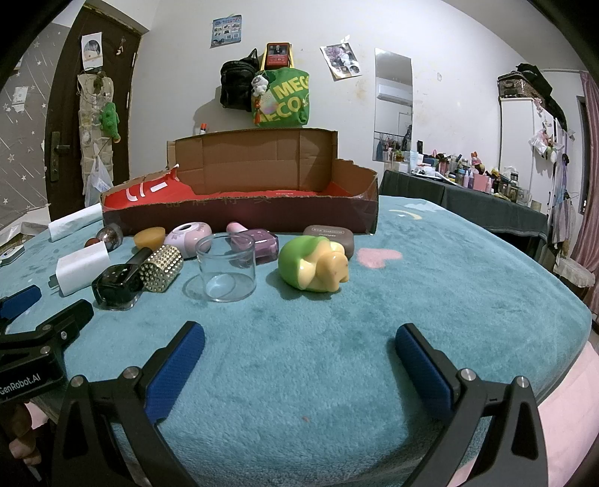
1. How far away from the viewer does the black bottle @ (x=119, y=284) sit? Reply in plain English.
It's roughly 4.5 in from the lens.
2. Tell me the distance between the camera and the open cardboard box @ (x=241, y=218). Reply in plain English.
Close to 9.4 in.
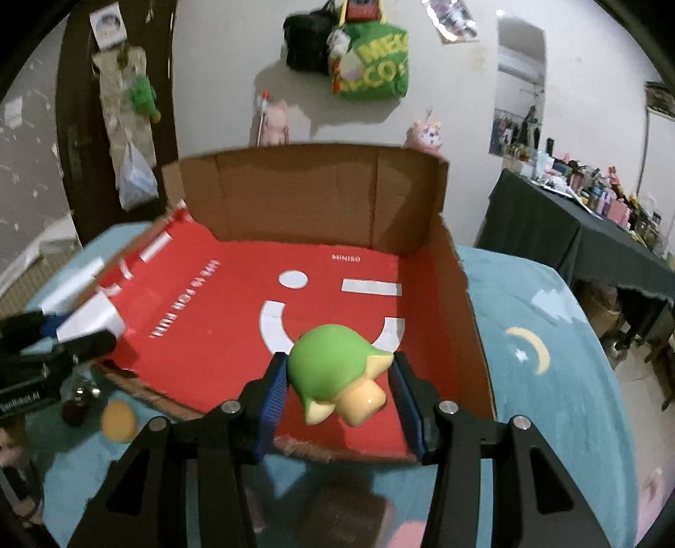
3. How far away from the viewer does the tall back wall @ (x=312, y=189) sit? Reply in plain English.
It's roughly 11.7 in from the lens.
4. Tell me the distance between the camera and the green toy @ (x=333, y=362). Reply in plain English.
Close to 3.7 in.
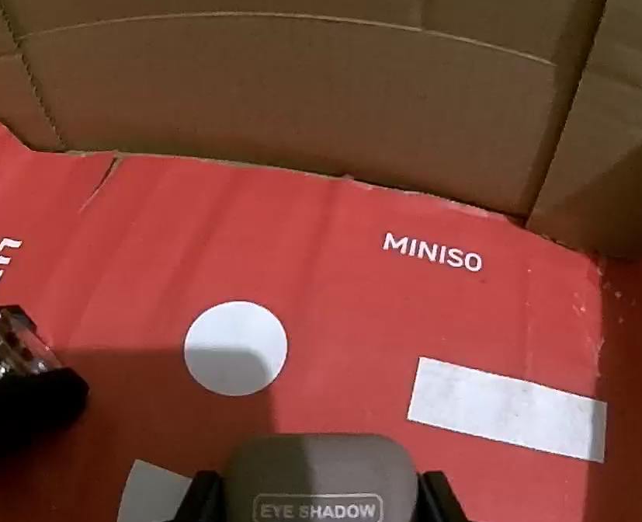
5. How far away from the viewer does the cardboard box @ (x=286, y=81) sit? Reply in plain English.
It's roughly 6.1 in from the lens.
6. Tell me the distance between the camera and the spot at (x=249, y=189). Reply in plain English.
Close to 7.2 in.
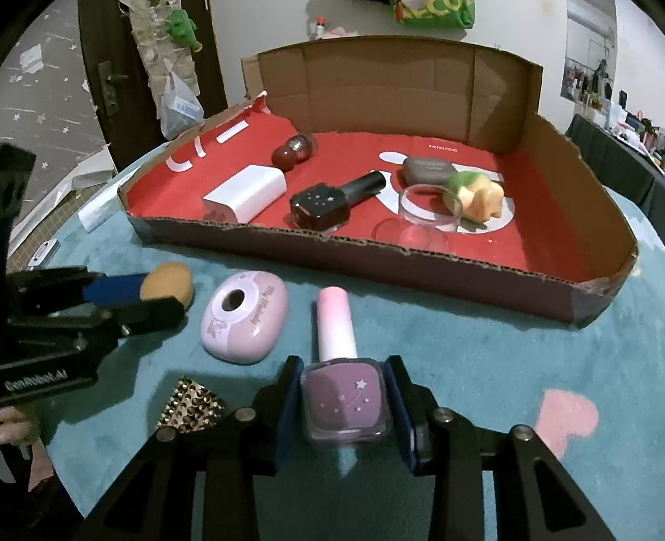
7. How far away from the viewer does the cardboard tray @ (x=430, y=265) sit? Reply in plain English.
It's roughly 4.7 in from the lens.
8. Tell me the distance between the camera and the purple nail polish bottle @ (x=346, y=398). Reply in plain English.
Close to 3.8 in.
